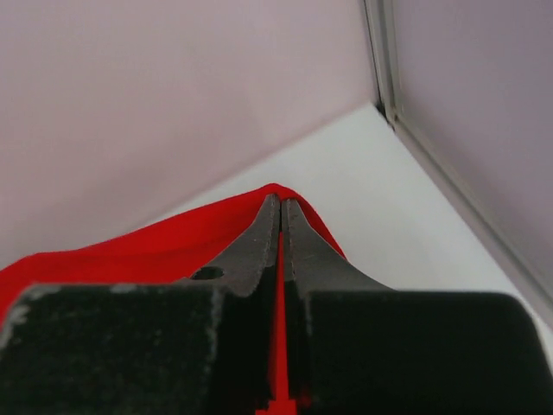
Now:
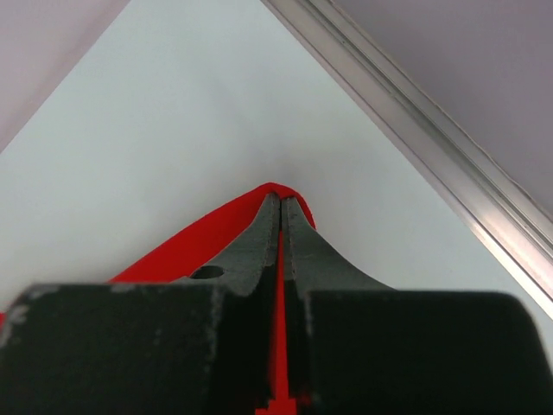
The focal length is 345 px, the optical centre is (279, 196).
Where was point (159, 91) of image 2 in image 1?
[313, 186]
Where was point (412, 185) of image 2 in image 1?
[464, 268]
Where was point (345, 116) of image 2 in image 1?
[427, 222]
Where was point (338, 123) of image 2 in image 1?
[422, 225]
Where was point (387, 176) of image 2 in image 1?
[449, 260]
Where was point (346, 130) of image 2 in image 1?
[427, 230]
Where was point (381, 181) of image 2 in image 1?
[445, 262]
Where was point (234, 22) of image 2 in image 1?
[367, 159]
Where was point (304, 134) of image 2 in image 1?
[400, 227]
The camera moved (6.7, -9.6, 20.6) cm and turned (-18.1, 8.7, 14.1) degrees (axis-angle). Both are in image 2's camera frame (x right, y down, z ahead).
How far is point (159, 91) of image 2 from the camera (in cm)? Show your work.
Same point in image 1: (313, 186)
Lens distortion: small
Corrected for the turn = (313, 186) rotated by (18.1, -8.7, -14.1) degrees = (243, 71)
Shift in x = 243 - 159 = 84 px
Pixels from centre = 243 - 279 = -36 px
Depth = (focal length * move right - pixels from centre * move ahead) / shift = (345 * 6.7 - (-36) * 20.6) / 84 = (2311.5 - (-741.6)) / 84 = 3053.1 / 84 = 36.3 cm
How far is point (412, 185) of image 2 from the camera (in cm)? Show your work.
Same point in image 1: (464, 268)
Lens distortion: small
Corrected for the turn = (464, 268) rotated by (18.1, -8.7, -14.1) degrees = (400, 119)
Shift in y = 119 - 185 = -66 px
Pixels from centre = 119 - 196 = -77 px
Depth = (focal length * move down - pixels from centre * move ahead) / shift = (345 * (-9.6) - (-77) * 20.6) / (-66) = (-3312 - (-1586.2)) / (-66) = -1725.8 / (-66) = 26.1 cm
